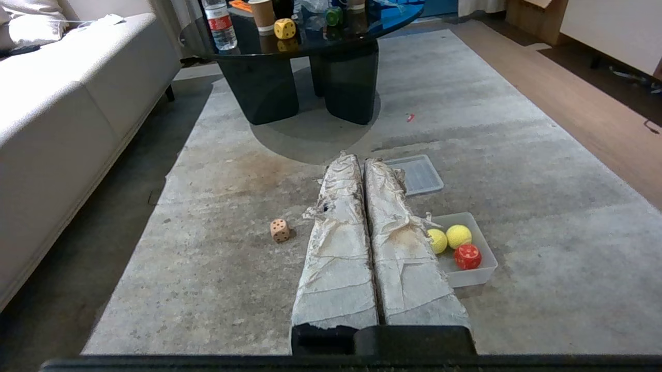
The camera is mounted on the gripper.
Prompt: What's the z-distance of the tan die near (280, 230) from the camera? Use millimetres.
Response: approx. 963 millimetres

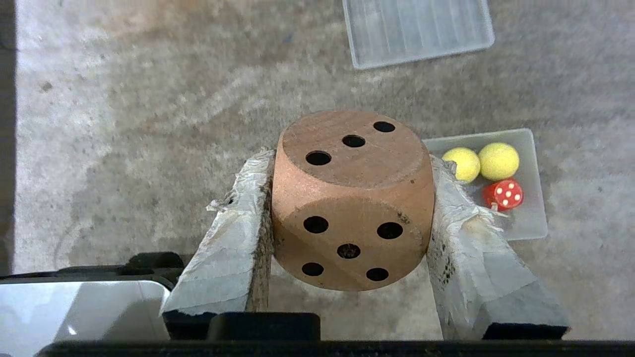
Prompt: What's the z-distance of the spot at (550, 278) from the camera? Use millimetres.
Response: approx. 575 millimetres

